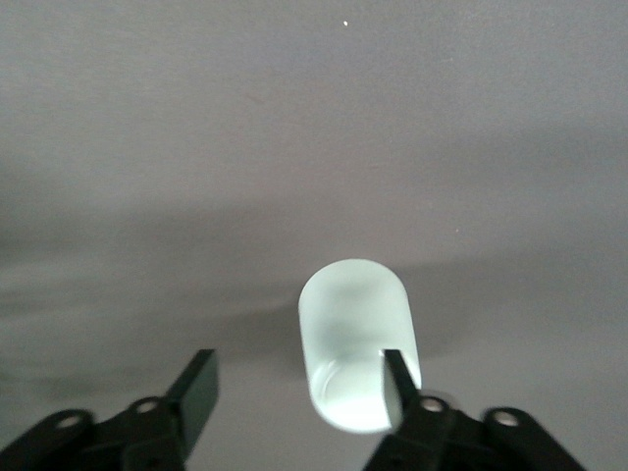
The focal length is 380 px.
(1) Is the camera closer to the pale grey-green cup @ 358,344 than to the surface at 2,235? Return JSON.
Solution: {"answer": true}
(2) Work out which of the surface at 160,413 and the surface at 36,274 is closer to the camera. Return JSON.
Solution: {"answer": "surface at 160,413"}
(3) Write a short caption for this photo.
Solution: A pale, translucent cup-like object rests on a plain grey surface near a black gripper.
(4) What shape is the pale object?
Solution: It is roughly cylindrical with rounded ends in view.
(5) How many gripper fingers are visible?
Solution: Two gripper fingers are visible.
